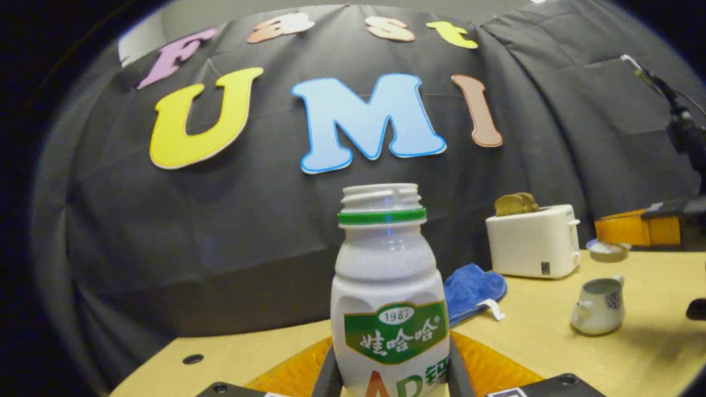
pixel <381, 98> depth estimate: 432 millimeters
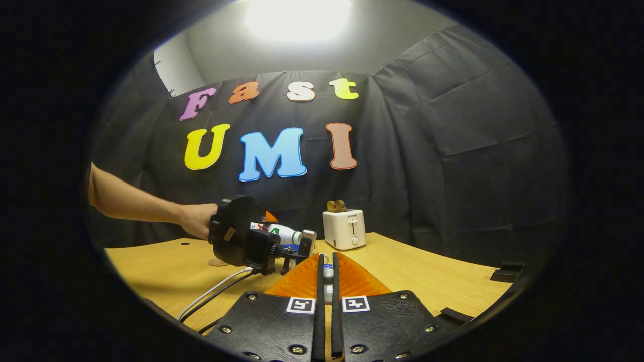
pixel <215, 220> depth estimate: 179 millimeters
